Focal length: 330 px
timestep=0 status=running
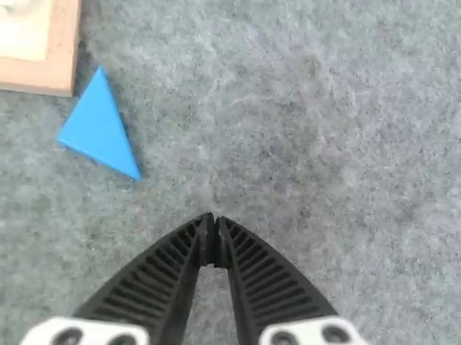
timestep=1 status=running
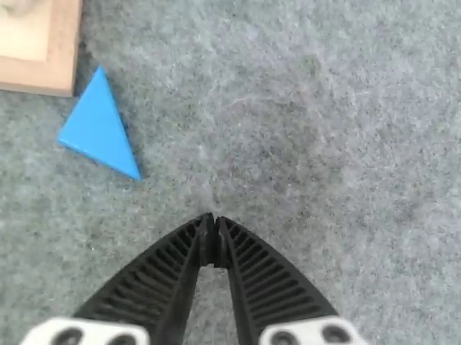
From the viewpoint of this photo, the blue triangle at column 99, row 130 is 131mm away.
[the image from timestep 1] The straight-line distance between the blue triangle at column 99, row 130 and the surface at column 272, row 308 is 93mm.
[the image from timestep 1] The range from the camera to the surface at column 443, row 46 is 215mm.
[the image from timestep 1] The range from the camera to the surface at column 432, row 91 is 207mm.
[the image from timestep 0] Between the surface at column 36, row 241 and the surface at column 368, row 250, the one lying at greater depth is the surface at column 368, row 250.
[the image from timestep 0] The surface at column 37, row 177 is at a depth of 129mm.
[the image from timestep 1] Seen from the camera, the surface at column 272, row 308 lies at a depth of 85mm.
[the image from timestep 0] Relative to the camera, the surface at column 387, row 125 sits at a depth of 192mm.
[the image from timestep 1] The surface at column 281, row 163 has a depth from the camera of 167mm.
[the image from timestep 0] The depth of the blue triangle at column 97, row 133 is 130mm.
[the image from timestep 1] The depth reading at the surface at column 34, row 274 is 125mm.
